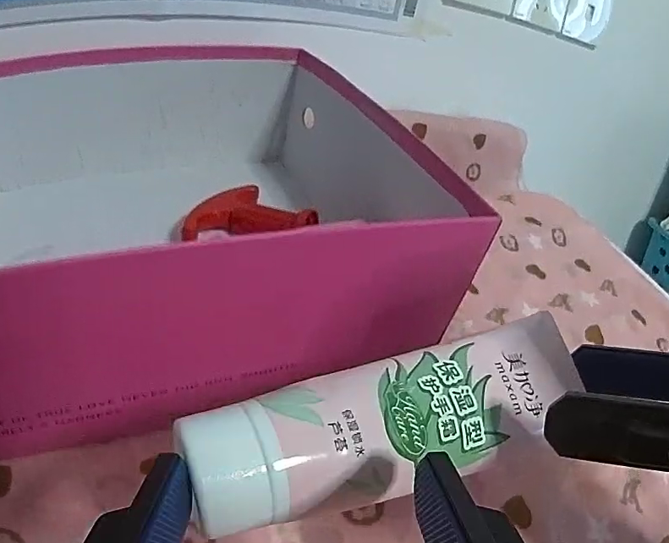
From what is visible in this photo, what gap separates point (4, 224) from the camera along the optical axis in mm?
306

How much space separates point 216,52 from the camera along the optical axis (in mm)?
353

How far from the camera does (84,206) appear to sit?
1.103 ft

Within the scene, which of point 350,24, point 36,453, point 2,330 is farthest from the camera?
point 350,24

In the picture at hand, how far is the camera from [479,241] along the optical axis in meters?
0.237

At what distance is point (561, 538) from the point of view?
20.5 cm

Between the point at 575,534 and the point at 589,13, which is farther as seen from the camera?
the point at 589,13

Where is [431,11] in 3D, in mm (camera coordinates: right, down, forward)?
(93, -245, 442)

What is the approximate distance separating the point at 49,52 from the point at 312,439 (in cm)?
35.6

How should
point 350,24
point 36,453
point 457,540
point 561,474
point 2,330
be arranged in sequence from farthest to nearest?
point 350,24 > point 561,474 > point 36,453 > point 2,330 > point 457,540

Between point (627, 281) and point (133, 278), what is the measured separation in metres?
0.436

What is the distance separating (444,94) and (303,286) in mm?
377

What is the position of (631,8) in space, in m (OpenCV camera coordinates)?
(0.379, -0.346, 0.528)

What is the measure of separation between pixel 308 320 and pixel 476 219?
8.7 centimetres

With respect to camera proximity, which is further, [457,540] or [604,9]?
[604,9]

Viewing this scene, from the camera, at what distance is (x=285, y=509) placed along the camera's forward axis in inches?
4.48

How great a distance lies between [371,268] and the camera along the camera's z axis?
8.43 inches

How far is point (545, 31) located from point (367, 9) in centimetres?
22.6

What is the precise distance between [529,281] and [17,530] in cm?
37.3

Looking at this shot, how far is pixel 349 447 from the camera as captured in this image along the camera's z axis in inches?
4.71

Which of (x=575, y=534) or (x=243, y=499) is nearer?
(x=243, y=499)

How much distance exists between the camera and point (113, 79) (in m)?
0.328

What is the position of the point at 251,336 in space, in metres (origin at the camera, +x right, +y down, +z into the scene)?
(-0.033, 0.026, 0.208)
